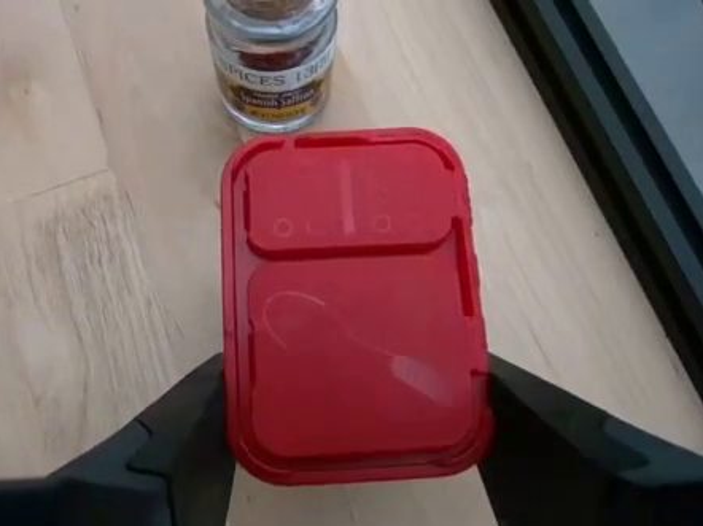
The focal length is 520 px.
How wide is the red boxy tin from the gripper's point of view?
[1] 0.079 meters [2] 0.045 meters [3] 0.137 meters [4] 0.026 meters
[2] 0.045 meters
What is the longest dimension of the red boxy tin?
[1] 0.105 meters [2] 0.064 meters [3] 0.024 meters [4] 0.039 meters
[2] 0.064 meters
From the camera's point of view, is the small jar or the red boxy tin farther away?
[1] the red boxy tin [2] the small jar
[2] the small jar
